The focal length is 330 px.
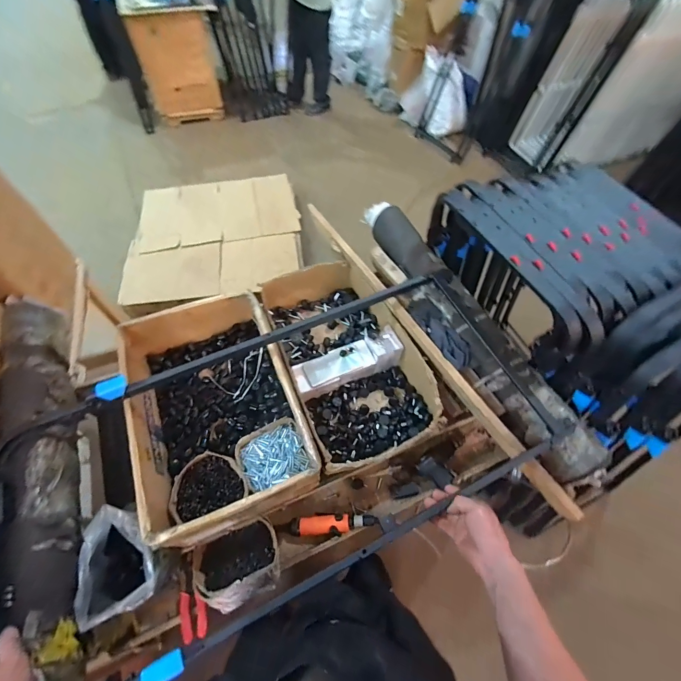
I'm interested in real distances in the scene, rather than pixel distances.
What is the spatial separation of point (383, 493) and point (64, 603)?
0.65 metres

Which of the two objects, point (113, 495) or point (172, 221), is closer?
point (113, 495)

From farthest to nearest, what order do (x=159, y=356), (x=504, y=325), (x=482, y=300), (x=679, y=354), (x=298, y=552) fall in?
(x=504, y=325) → (x=482, y=300) → (x=159, y=356) → (x=298, y=552) → (x=679, y=354)

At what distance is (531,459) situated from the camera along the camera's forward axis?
679 millimetres

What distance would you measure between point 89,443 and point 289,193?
1.78m

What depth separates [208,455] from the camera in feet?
2.55

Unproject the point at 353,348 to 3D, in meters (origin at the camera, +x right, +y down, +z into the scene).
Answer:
(0.035, 0.022, 0.927)

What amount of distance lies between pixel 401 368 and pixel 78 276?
1.10 m

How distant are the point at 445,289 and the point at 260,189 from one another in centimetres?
178.1

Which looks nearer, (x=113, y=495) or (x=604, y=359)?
(x=604, y=359)

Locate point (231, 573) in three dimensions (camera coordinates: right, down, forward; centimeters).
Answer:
(-23.3, 49.7, 70.4)

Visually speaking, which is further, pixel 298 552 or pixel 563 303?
pixel 298 552

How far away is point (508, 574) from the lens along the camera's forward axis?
18.65 inches

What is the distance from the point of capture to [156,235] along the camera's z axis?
1.97 meters

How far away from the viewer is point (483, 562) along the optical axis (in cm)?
50.5

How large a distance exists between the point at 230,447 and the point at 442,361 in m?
0.56

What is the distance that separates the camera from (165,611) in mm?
713

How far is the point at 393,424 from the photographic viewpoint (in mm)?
863

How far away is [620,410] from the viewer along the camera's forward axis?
788mm

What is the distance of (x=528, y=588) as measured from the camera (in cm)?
45.3

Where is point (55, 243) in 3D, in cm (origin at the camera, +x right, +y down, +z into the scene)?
(-87.6, -29.7, 103.4)

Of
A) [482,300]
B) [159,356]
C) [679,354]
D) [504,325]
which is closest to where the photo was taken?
[679,354]

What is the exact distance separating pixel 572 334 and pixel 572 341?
0.061 ft
